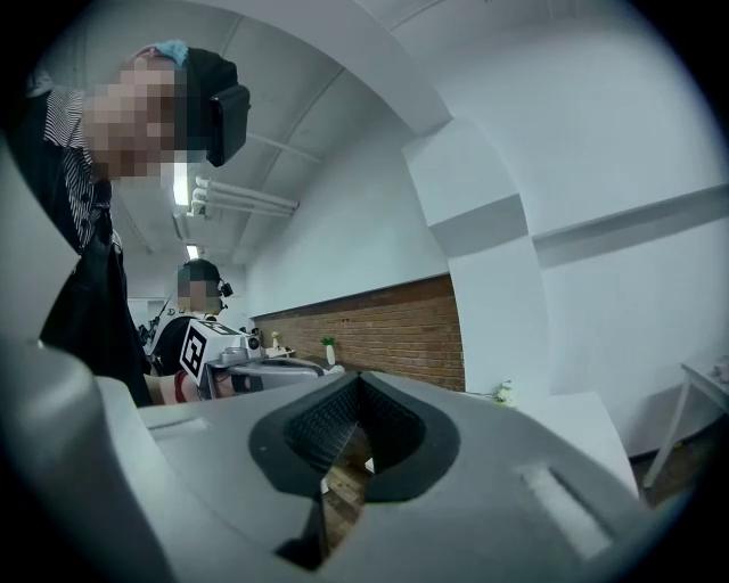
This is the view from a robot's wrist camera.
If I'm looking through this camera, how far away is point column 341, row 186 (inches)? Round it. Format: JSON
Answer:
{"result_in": 53}
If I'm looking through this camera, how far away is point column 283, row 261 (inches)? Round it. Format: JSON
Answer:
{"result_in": 87}
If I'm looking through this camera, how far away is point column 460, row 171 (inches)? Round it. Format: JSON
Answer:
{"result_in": 22}
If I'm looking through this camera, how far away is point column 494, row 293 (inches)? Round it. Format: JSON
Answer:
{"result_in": 25}
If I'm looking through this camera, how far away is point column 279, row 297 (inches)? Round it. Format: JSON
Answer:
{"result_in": 93}
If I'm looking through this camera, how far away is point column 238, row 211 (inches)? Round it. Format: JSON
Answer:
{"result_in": 86}
